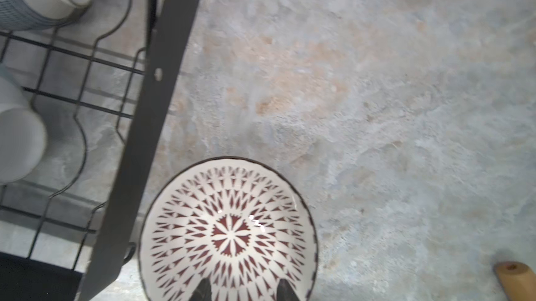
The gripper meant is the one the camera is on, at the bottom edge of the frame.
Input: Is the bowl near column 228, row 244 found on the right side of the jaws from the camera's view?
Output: No
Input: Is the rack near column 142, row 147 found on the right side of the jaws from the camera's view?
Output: No
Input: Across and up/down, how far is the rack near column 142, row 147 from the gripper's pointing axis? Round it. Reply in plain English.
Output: It's 0.08 m to the left and 0.03 m up in the gripper's frame.
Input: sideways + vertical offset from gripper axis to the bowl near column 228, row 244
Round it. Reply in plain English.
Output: The in-plane displacement from the gripper axis to the bowl near column 228, row 244 amounts to 0.02 m to the left and 0.04 m down.
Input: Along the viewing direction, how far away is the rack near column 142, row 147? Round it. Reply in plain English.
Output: I'd say 0.16 m.
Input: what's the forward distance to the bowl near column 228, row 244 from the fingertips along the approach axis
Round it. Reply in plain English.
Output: 0.07 m in the pointing direction.
